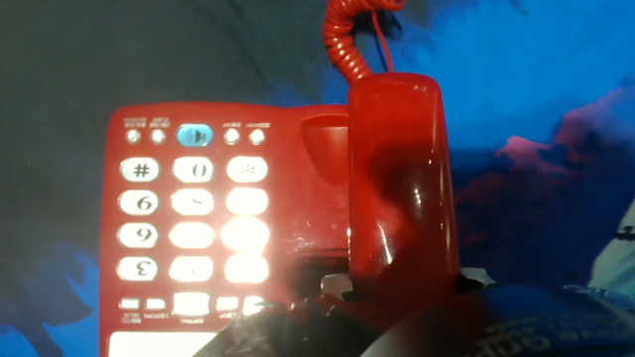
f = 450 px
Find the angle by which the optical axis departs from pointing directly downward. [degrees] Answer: 6
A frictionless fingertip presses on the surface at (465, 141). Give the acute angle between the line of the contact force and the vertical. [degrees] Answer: 0
